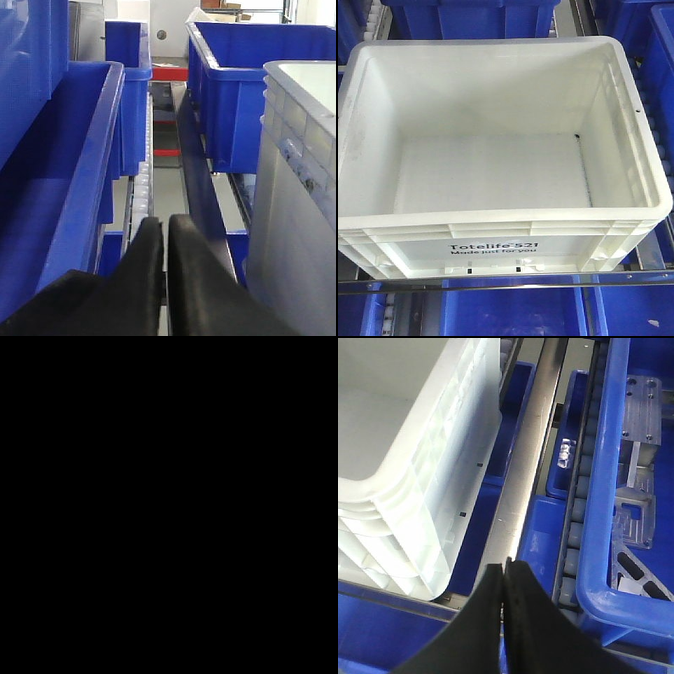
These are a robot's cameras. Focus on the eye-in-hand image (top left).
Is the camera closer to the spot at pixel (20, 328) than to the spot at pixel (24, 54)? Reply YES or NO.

YES

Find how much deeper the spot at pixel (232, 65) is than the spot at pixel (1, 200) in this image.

47.4 cm

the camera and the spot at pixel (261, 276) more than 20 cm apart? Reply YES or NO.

YES

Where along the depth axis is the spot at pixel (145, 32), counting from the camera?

86.3 cm

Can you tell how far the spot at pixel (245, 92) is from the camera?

57.6 cm

